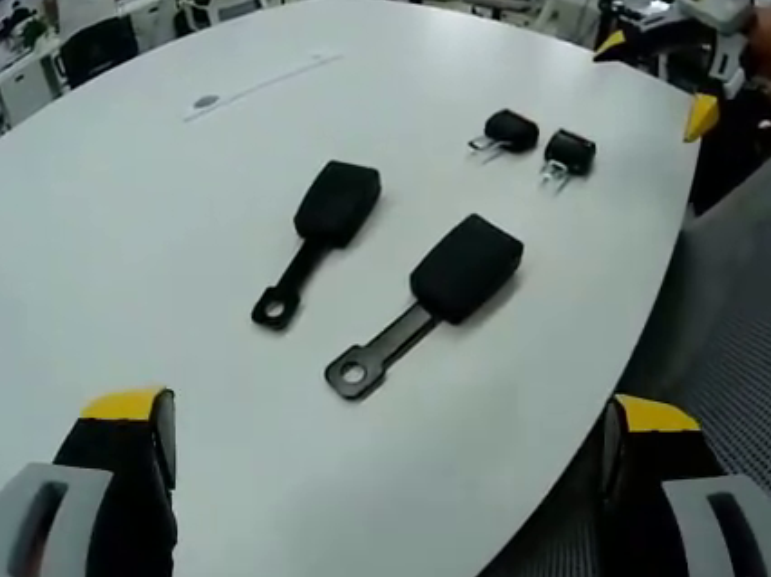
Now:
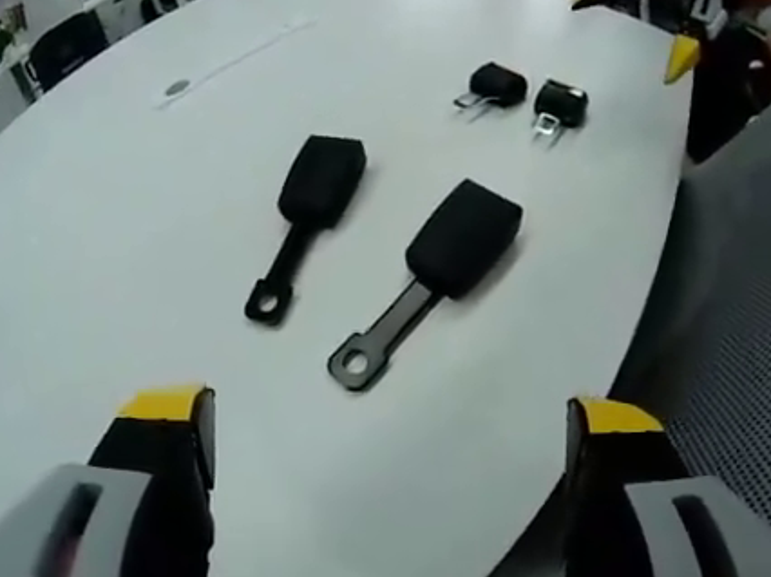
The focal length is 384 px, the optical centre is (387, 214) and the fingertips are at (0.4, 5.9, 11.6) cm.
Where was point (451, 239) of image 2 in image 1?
[454, 268]
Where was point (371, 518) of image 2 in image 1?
[355, 522]
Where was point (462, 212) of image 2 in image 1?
[466, 244]
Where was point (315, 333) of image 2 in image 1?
[317, 343]
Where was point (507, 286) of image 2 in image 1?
[505, 315]
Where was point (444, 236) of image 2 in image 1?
[447, 264]
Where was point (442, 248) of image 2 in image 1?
[445, 275]
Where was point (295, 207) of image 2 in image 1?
[309, 225]
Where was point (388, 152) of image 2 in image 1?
[402, 184]
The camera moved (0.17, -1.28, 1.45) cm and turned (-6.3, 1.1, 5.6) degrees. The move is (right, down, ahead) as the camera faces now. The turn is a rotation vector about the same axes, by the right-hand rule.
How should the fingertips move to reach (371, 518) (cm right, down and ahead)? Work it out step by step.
In image 1: (355, 522)
Lens distortion: large, but it has little effect on this depth
Without the rotation = (355, 522) rotated by (6.3, -1.1, -5.6) degrees = (376, 460)
Disparity in y = 460 − 518 = -58 px
Pixels from centre = 460 − 214 = 246 px
Depth = (focal length × move down − pixels from centre × move ahead) ÷ disparity = (384 × (-1.28) − 246 × 1.45) ÷ (-58) = (-491.52 − 356.7) ÷ (-58) = -848.22 ÷ (-58) = 14.6 cm
Right of the camera ≈ -0.8 cm
Down from the camera ≈ 15.0 cm
Offset = (right, down, depth) − fingertips = (-0.8, 15.0, 14.6) − (0.4, 5.9, 11.6) = (-1.2, 9.1, 3.0) cm
If I closed now, would that point be between the fingertips? no
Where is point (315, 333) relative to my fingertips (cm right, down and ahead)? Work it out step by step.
In image 1: (317, 343)
Lens distortion: small
Without the rotation = (317, 343) rotated by (6.3, -1.1, -5.6) degrees = (322, 304)
Disparity in y = 304 − 333 = -29 px
Pixels from centre = 304 − 214 = 90 px
Depth = (focal length × move down − pixels from centre × move ahead) ÷ disparity = (384 × (-1.28) − 90 × 1.45) ÷ (-29) = (-491.52 − 130.5) ÷ (-29) = -622.02 ÷ (-29) = 21.4 cm
Right of the camera ≈ -4.2 cm
Down from the camera ≈ 6.9 cm
Offset = (right, down, depth) − fingertips = (-4.2, 6.9, 21.4) − (0.4, 5.9, 11.6) = (-4.6, 1.0, 9.8) cm
If I closed now, would that point be between the fingertips? no
